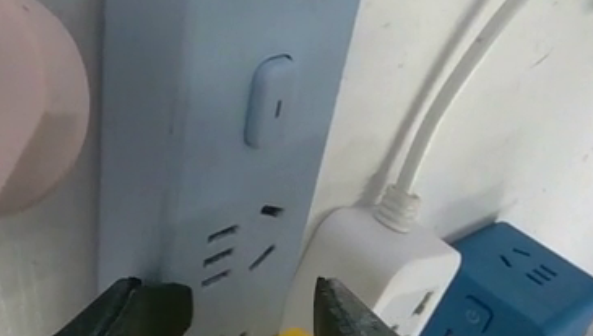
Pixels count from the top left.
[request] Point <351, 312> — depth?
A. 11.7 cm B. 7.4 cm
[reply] A
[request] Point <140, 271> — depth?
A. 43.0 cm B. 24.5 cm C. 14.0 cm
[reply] C
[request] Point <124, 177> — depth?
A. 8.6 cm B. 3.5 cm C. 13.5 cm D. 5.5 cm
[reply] C
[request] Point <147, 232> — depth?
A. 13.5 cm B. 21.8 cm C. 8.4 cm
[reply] A
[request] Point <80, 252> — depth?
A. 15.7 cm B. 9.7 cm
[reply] A
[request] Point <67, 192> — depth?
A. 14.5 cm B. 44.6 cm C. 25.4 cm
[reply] A
